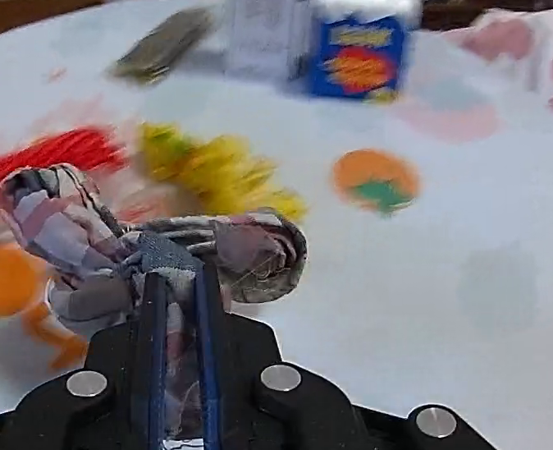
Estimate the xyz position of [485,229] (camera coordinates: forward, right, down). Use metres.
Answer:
(0.278, 0.122, 0.006)

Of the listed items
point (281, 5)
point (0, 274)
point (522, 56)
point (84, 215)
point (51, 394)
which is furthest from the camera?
point (522, 56)

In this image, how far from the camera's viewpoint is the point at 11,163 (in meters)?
0.245

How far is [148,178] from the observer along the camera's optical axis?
283mm

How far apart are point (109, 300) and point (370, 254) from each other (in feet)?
0.533

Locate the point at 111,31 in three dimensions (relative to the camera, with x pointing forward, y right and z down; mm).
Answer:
(403, -141, -169)

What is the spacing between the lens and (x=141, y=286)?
0.121m

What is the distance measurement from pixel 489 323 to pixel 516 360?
0.080 feet

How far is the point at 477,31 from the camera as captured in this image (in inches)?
32.92

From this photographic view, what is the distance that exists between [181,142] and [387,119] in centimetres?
15.8

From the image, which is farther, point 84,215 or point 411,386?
point 411,386

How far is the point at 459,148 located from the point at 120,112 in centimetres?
23.6

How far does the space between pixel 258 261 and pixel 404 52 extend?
261 millimetres

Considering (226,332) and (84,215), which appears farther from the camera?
(84,215)

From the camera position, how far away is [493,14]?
2.779 ft

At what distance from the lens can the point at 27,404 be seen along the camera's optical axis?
0.069 meters

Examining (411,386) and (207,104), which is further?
(207,104)

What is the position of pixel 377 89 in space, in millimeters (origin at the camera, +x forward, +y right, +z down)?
(365, 78, -98)

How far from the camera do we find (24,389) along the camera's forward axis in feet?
0.604

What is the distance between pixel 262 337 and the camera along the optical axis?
98 millimetres

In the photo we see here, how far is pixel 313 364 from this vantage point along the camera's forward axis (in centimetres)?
21.2

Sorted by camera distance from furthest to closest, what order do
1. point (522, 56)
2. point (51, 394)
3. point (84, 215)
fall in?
point (522, 56) → point (84, 215) → point (51, 394)

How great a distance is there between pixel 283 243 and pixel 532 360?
6.13 inches
